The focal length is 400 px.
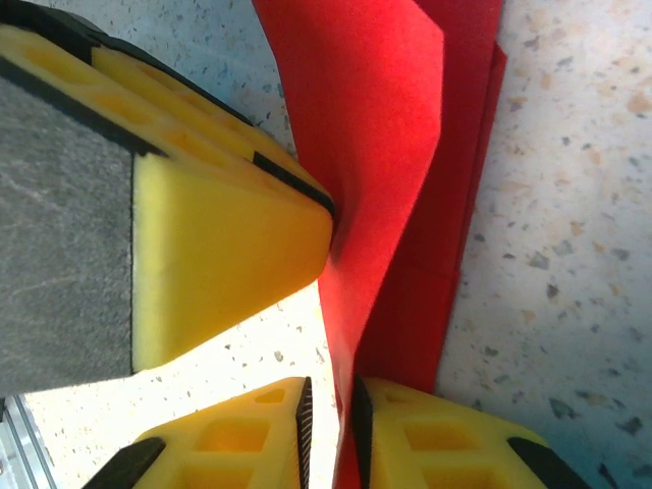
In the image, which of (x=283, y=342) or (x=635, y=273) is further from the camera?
(x=283, y=342)

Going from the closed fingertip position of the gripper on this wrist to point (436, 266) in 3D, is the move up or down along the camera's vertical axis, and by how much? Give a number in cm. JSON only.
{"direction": "up", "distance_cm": 3.1}

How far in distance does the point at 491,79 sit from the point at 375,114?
0.076 feet

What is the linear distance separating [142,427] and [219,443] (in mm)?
120

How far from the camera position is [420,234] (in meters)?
0.08

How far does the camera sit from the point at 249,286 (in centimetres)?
6.9

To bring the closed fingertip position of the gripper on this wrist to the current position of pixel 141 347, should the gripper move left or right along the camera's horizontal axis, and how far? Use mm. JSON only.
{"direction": "left", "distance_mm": 30}

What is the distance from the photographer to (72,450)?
0.22m

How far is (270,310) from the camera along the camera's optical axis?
0.12 m

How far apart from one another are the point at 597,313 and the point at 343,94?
0.07m

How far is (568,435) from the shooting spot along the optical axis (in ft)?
0.23

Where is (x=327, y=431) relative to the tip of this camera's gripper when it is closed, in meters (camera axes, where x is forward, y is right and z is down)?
(0.012, -0.001, 0.014)

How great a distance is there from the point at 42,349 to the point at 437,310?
7.0cm

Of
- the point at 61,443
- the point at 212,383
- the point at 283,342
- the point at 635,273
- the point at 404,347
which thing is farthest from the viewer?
the point at 61,443

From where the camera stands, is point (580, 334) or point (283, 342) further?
point (283, 342)

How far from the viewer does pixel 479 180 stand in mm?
77

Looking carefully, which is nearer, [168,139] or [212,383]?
[168,139]

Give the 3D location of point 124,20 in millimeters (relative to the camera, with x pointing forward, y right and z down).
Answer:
(159, -82, -92)

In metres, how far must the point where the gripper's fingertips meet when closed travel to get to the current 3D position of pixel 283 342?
0.03

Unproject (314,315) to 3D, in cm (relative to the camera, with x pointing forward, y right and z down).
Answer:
(10.6, -0.3, 1.8)

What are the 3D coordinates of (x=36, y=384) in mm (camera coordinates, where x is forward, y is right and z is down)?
(63, -46, 22)

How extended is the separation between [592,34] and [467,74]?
20mm

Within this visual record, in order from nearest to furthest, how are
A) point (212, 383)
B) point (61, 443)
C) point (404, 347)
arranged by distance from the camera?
point (404, 347) < point (212, 383) < point (61, 443)

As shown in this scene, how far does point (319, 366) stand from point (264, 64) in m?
0.09

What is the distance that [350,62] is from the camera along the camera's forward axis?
3.44 inches

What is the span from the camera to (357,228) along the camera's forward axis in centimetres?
8.5

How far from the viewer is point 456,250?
0.261 ft
